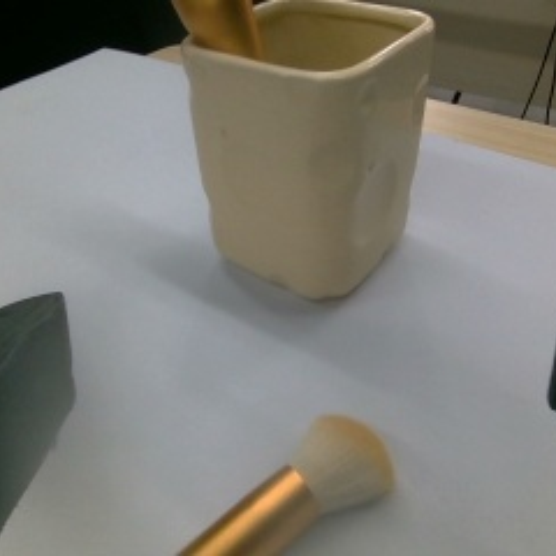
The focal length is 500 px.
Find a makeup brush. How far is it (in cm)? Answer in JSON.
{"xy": [337, 476], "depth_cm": 15.8}
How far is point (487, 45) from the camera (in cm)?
127.8
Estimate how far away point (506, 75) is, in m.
1.294
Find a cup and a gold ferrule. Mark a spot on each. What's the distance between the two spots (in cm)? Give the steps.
Cup: at (306, 114), depth ≈ 16.9 cm
Gold ferrule: at (232, 31), depth ≈ 18.6 cm
Difference in the image plane ≈ 4.5 cm
Depth difference = 18.6 - 16.9 = 1.7 cm
Total distance = √(difference in the image plane² + depth difference²) = √(4.5² + 1.7²) = 4.8 cm
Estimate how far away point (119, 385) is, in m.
0.213
